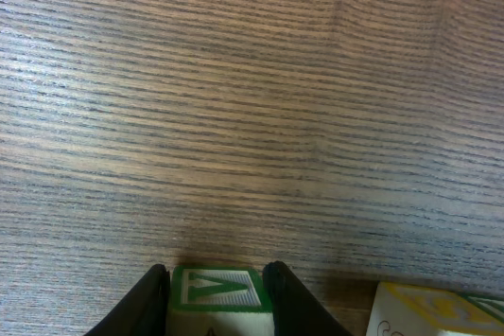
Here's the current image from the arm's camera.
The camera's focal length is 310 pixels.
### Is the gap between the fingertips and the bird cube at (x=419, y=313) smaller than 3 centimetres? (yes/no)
No

